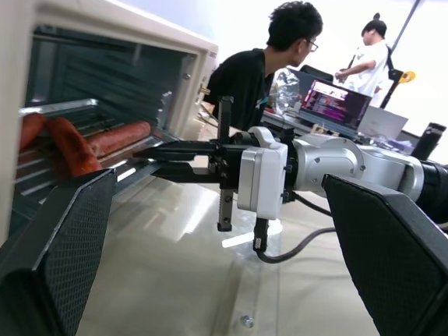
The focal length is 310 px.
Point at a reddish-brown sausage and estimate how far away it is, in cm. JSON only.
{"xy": [75, 148], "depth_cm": 26.1}
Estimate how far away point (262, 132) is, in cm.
29.4
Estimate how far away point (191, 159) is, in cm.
29.2
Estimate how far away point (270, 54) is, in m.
1.134
